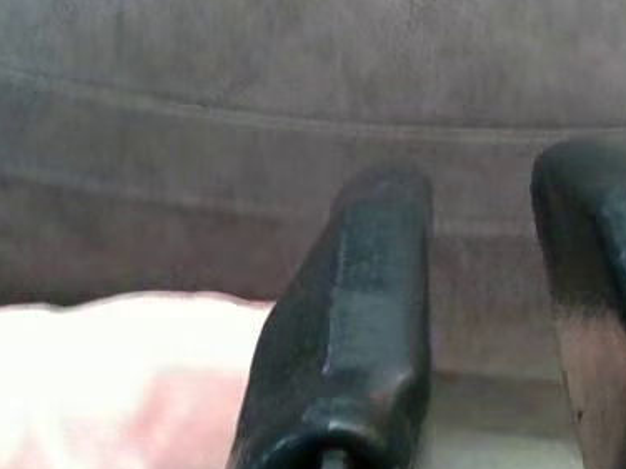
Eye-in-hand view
[request] Point (235, 318) or point (150, 260): which one is nearer the camera?
[1] point (150, 260)
[2] point (235, 318)
[reply] [2] point (235, 318)
[request] From where this photo was taken, how far away is point (473, 157)?
[1] 10.9 centimeters
[2] 15.8 centimeters
[3] 22.8 centimeters
[4] 33.1 centimeters
[reply] [3] 22.8 centimeters
[request] camera to point (7, 70) distance pls
[1] 16.9 centimeters
[2] 34.5 centimeters
[3] 49.3 centimeters
[4] 24.2 centimeters
[reply] [4] 24.2 centimeters
[request] what depth is point (282, 212) at
[1] 25.6 centimeters
[2] 262.1 centimeters
[3] 55.5 centimeters
[4] 120.7 centimeters
[reply] [1] 25.6 centimeters
[request] Point (45, 378) is how far from the camera?
[1] 25.8 centimeters
[2] 15.4 centimeters
[reply] [1] 25.8 centimeters
[request] How far away from the viewer does point (105, 125) sit?
[1] 4.9 centimeters
[2] 8.4 centimeters
[3] 14.4 centimeters
[4] 24.6 centimeters
[reply] [4] 24.6 centimeters
